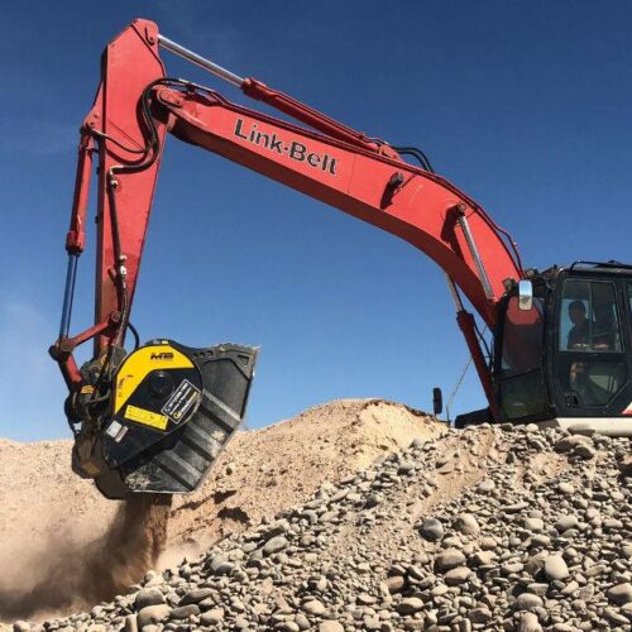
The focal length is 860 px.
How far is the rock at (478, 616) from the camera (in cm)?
578.5
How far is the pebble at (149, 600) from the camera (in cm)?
695.3
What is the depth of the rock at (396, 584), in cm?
629.7
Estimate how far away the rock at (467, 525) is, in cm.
680.5
